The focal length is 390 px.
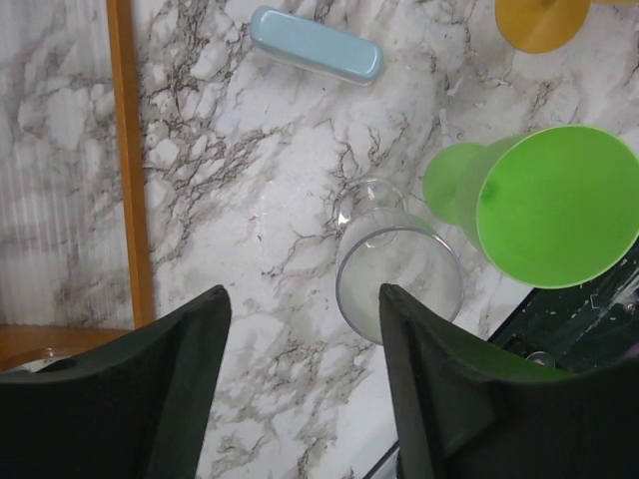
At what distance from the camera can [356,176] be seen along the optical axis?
1.176 feet

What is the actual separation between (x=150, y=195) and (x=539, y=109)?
1.189 feet

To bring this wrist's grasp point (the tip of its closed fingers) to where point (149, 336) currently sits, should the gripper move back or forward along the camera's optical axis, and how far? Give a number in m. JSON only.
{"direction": "back", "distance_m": 0.057}

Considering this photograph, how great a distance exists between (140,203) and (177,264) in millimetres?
69

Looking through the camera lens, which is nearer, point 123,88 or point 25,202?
point 123,88

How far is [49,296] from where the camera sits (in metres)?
0.402

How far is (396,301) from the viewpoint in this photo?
0.124 m

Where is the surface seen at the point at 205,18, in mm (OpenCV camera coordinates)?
(-102, -196, 336)

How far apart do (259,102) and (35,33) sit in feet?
0.686

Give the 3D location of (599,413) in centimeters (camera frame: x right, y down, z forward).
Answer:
(2.8, 1.7, 3.9)

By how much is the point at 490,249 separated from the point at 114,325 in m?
0.372

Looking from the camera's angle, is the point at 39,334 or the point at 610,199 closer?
the point at 610,199

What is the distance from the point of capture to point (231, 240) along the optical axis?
0.379m

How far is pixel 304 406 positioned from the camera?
41.4cm

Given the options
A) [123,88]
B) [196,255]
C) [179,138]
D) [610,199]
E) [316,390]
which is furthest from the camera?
[316,390]

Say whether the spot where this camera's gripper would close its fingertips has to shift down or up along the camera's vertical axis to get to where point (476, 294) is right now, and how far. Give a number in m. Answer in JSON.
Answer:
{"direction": "down", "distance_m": 0.030}

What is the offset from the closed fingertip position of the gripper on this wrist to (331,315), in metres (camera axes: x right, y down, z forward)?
(0.016, 0.052, 0.241)

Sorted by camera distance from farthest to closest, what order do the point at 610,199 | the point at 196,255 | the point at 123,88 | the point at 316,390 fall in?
the point at 316,390, the point at 196,255, the point at 123,88, the point at 610,199

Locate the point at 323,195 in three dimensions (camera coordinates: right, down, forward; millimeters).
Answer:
(1, -46, 364)

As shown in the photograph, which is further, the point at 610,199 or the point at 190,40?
the point at 190,40

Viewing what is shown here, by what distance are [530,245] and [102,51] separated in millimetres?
383

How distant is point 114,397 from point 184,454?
0.143ft

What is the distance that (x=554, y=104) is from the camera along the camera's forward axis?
335mm

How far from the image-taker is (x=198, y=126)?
0.356 metres

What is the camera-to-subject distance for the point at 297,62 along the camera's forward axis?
12.34 inches

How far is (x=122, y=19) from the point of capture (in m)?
0.319

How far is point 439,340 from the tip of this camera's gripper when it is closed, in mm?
69
